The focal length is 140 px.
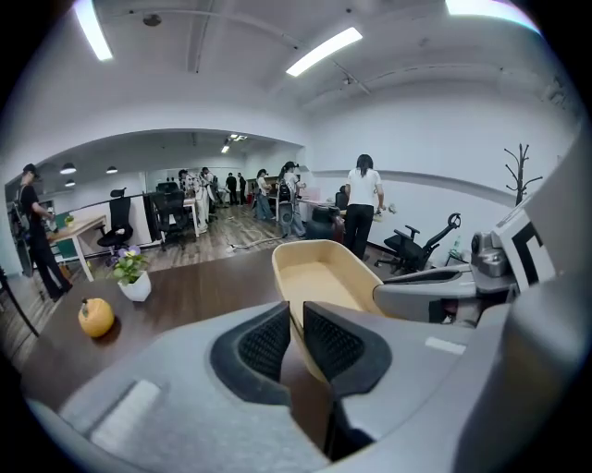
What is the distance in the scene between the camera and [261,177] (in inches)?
141.41

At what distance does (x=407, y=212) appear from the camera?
6.359 feet

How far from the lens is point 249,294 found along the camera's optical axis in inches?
13.55

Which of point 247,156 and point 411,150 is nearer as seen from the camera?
point 411,150

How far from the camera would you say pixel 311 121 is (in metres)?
2.904

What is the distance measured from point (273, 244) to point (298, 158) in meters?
2.406

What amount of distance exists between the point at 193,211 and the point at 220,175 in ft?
10.744

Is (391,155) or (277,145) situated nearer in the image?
(391,155)

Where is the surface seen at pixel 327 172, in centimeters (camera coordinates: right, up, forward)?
(76.9, 148.9, 304.5)

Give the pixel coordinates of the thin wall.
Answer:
[298,318]

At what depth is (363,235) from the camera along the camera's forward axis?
158.9 cm

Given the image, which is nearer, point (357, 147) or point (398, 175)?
point (398, 175)

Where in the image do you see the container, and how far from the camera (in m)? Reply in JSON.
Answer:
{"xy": [318, 282], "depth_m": 0.168}

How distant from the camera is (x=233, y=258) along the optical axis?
51.4cm

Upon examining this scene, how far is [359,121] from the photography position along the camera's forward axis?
2.065 meters

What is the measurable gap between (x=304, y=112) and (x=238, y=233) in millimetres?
3375

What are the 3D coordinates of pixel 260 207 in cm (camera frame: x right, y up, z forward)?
(-102.7, 84.7, 402.8)

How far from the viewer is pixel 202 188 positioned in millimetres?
2660

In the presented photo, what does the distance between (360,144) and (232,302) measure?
3.017 metres
